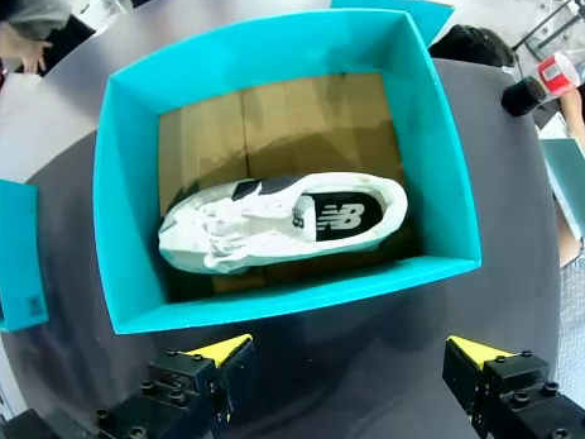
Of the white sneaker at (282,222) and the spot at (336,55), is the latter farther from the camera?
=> yes
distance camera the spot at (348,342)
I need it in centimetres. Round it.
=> Its depth is about 33 centimetres.
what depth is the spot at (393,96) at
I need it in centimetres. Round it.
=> I'd say 33 centimetres.
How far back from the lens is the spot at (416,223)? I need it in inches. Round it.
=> It's about 13 inches away.
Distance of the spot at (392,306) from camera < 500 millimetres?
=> yes
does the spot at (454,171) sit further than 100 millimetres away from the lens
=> yes
